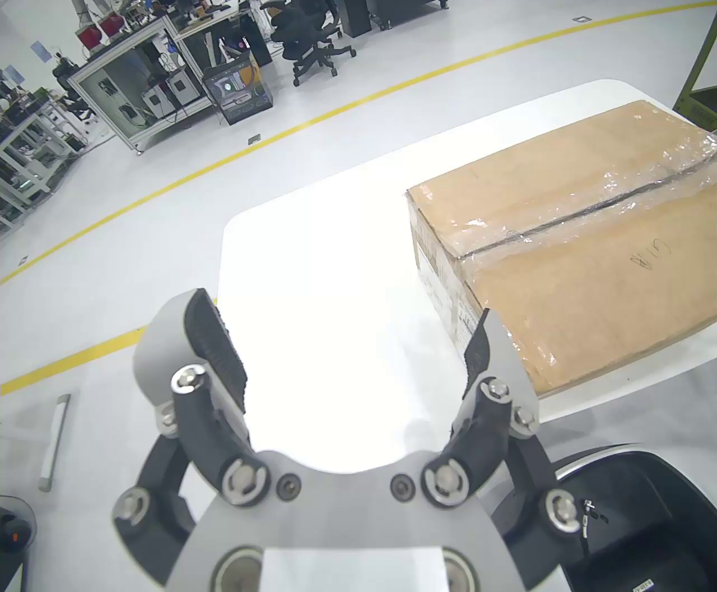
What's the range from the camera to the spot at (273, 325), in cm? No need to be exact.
47 cm.
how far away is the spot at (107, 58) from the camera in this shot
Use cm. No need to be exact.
224 cm.
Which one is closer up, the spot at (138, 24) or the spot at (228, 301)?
The spot at (228, 301).
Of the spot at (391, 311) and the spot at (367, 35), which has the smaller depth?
The spot at (391, 311).
